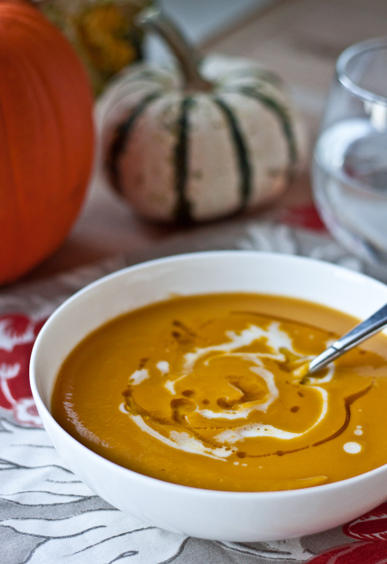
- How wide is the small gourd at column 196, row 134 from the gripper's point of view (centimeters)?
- 9.7cm or so.
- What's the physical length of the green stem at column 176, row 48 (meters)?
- Roughly 0.050m at its longest.
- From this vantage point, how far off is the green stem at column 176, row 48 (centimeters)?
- About 50.1cm.
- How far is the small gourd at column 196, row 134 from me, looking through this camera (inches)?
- Around 19.1in.
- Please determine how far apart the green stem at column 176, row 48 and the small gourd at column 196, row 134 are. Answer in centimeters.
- That's roughly 4.8cm.
